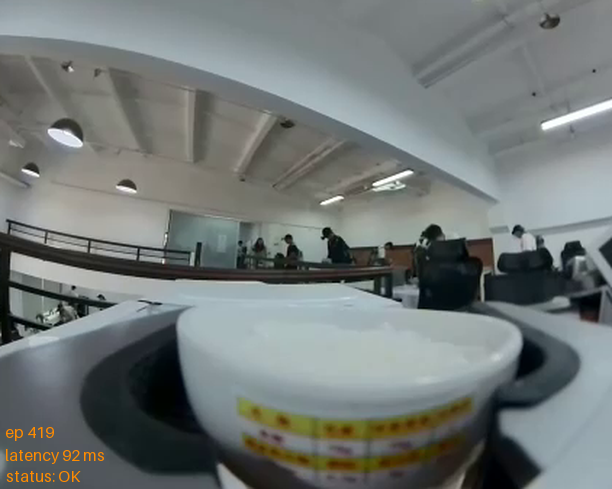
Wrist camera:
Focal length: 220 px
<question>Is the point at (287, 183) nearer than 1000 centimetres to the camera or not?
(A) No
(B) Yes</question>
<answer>B</answer>
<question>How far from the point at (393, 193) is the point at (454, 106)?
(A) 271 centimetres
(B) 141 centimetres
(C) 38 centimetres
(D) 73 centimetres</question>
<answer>A</answer>
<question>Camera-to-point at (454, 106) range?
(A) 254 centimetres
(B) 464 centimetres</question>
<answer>A</answer>
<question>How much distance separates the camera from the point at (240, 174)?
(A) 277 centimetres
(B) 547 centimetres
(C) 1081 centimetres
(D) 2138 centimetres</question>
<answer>B</answer>
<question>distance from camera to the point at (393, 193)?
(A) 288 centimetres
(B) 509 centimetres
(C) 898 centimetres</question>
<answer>B</answer>
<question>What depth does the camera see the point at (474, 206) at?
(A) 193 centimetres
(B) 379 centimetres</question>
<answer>B</answer>
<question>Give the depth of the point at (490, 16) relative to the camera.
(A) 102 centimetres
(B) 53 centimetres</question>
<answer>A</answer>
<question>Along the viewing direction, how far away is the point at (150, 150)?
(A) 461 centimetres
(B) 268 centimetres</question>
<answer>A</answer>
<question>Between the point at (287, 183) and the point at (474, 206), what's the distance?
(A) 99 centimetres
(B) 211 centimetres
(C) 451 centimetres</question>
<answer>C</answer>
